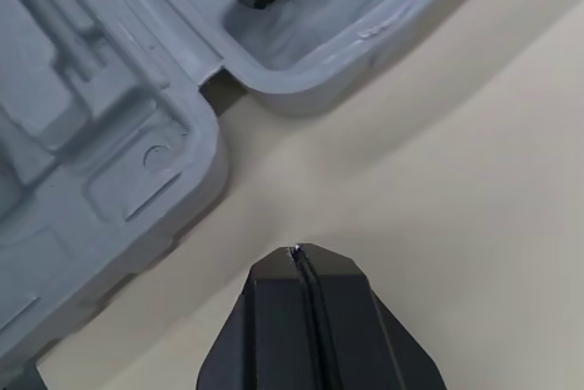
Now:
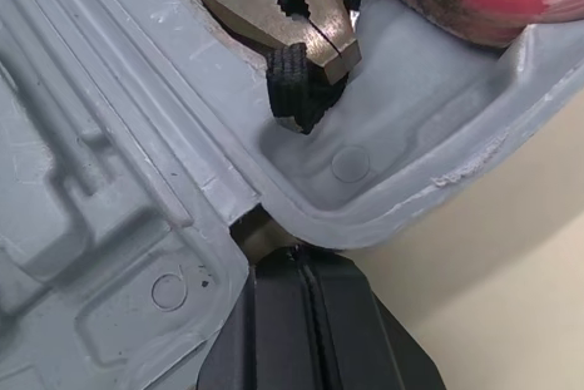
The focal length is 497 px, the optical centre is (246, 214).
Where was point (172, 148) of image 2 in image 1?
[151, 31]
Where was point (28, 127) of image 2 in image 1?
[33, 27]
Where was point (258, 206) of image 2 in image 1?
[222, 68]
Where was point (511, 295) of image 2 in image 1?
[436, 139]
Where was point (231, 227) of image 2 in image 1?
[200, 86]
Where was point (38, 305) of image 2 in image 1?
[49, 172]
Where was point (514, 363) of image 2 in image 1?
[437, 191]
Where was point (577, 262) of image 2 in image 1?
[490, 109]
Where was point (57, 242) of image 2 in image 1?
[61, 115]
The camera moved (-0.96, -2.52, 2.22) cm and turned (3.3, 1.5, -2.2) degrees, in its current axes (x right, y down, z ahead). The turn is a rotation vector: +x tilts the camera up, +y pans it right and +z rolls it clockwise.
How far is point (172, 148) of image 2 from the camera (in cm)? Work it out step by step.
In image 1: (151, 31)
Lens distortion: small
With the camera's turn undone = (151, 31) rotated by (-3.3, -1.5, 2.2) degrees = (146, 58)
Parallax in y = 58 - 148 = -90 px
Pixels from centre = 58 - 214 = -156 px
Depth = (focal length * move down - pixels from centre * move ahead) / parallax = (497 * (-2.52) - (-156) * 2.22) / (-90) = (-1252.44 - (-346.32)) / (-90) = -906.12 / (-90) = 10.1 cm
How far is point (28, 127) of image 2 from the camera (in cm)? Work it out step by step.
In image 1: (33, 27)
Lens distortion: small
With the camera's turn undone = (33, 27) rotated by (-3.3, -1.5, 2.2) degrees = (29, 49)
Parallax in y = 49 - 127 = -78 px
Pixels from centre = 49 - 214 = -165 px
Depth = (focal length * move down - pixels from centre * move ahead) / parallax = (497 * (-2.52) - (-165) * 2.22) / (-78) = (-1252.44 - (-366.3)) / (-78) = -886.14 / (-78) = 11.4 cm
